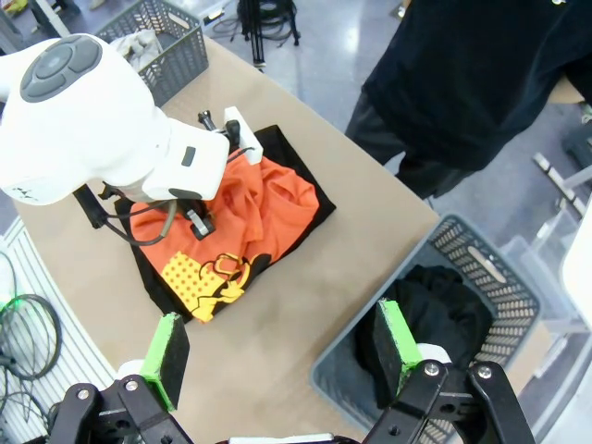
If I'm looking through this camera, how far away is pixel (494, 319)? 50.3 centimeters
Please compute the straight-line distance between pixel (355, 270) and pixel (494, 319). 26.8 centimeters
how far away is pixel (441, 182) from the camera in this shot 83.1 centimeters
If you measured straight from pixel (207, 288) to pixel (534, 174) with a ruler, what would you get? 186.8 centimeters
